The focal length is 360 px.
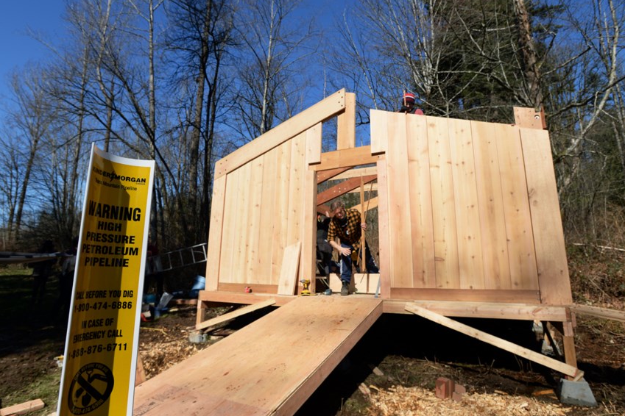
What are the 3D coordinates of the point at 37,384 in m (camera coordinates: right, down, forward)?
(-3.55, 2.28, 4.77)

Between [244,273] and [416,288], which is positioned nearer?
[416,288]

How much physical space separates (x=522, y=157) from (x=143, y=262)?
15.8 ft

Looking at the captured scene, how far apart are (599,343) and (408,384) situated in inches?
147

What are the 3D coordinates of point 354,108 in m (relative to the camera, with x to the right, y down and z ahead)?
(0.68, -1.62, 5.91)

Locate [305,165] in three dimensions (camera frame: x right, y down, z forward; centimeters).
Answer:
(-12, -71, 601)

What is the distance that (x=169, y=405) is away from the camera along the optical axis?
2.60 metres

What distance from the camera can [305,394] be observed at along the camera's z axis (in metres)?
2.75

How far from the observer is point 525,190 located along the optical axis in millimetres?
4715

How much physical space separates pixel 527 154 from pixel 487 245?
135 cm

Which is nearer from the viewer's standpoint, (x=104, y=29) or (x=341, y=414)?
(x=341, y=414)

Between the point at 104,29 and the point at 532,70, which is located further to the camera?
the point at 104,29

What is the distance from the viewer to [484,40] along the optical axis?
36.3 ft

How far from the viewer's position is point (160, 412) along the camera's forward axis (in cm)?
251

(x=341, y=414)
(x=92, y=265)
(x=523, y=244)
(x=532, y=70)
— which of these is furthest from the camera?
(x=532, y=70)

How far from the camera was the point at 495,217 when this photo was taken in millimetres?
4743

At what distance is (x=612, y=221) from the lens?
32.8 ft

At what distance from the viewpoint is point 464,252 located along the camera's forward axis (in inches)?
187

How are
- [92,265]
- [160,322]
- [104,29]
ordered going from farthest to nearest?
[104,29] > [160,322] > [92,265]

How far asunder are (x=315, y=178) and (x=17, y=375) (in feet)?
16.4

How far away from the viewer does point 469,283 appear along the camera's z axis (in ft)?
15.3

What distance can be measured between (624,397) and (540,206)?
7.32ft

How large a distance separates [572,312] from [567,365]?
625 millimetres
